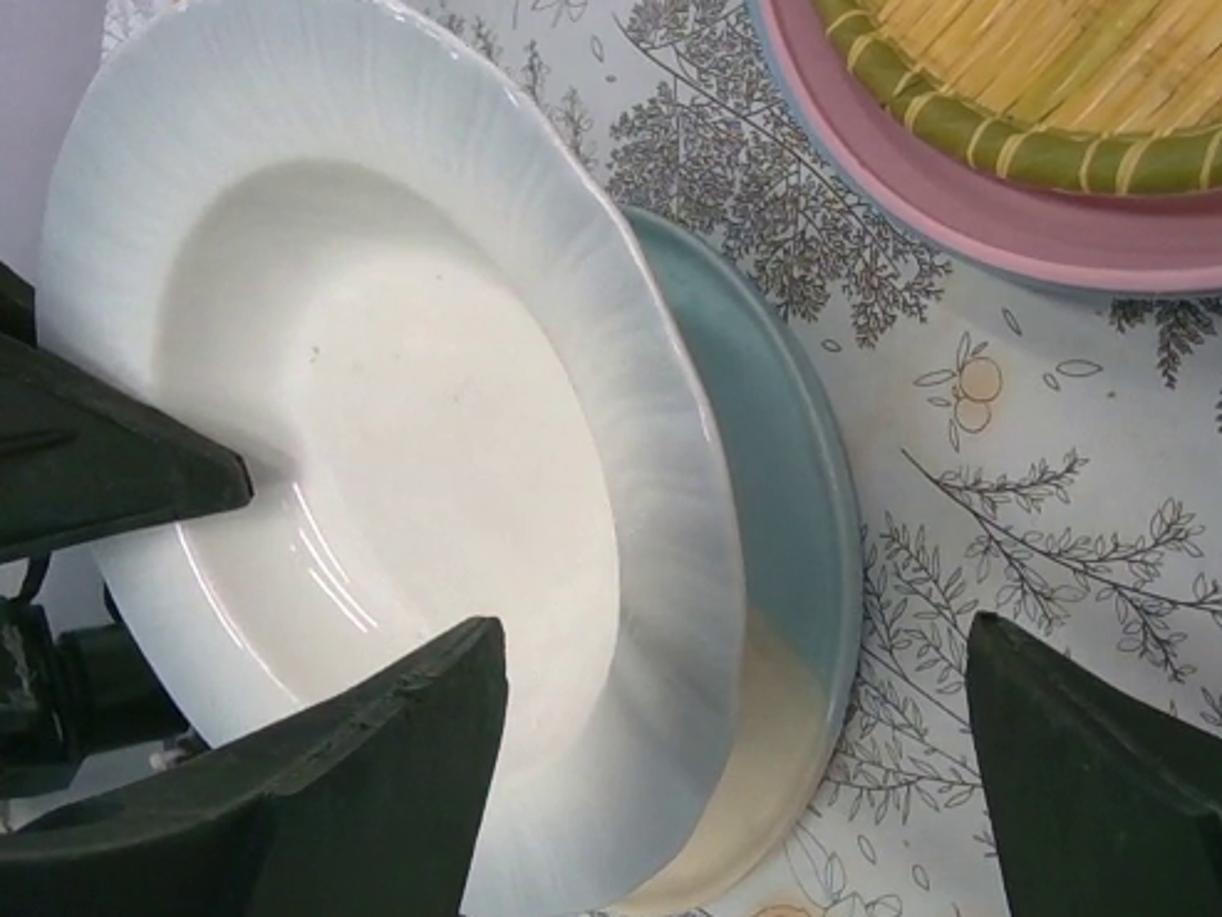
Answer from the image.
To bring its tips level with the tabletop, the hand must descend 85 millimetres.
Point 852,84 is 28 millimetres above the tabletop.
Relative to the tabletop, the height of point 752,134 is 0 millimetres.
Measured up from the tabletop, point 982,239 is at 35 millimetres.
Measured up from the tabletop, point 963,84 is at 29 millimetres.
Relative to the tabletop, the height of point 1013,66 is 28 millimetres.
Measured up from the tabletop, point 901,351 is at 0 millimetres.
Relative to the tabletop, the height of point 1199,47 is 29 millimetres.
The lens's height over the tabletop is 196 millimetres.
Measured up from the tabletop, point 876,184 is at 34 millimetres.
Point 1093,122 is 31 millimetres above the tabletop.
